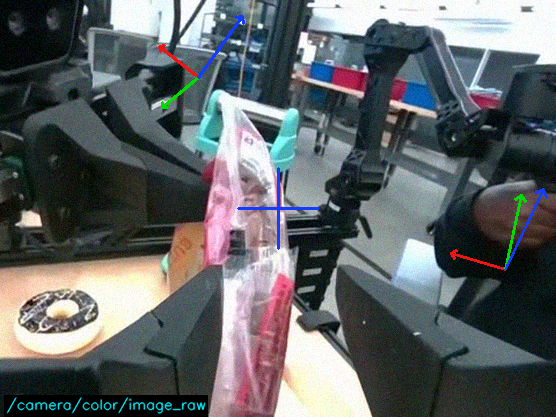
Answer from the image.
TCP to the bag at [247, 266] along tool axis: 1.2 cm
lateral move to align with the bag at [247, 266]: left 0.9 cm
